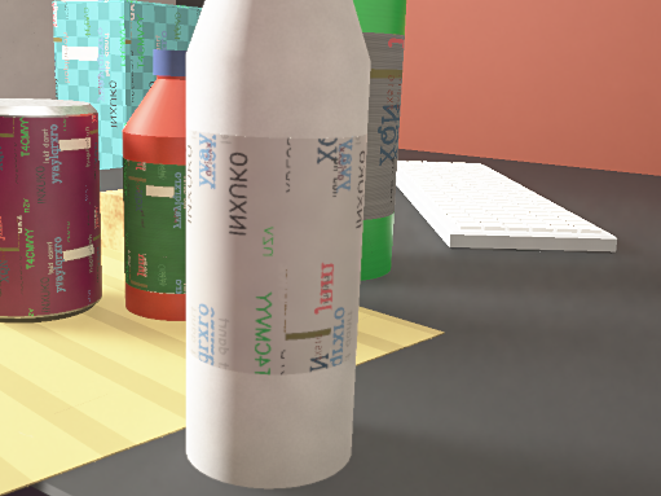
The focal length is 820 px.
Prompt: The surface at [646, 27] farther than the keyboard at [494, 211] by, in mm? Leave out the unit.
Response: 407

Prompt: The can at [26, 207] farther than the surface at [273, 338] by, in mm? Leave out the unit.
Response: 144

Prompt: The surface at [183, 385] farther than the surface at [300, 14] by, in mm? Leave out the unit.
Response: 107

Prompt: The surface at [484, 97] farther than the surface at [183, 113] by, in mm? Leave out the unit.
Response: 838

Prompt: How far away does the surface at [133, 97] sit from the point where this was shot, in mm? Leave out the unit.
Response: 1653

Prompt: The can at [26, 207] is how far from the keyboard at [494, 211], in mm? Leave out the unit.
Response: 418

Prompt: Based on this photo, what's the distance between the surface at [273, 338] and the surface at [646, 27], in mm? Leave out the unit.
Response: 1014

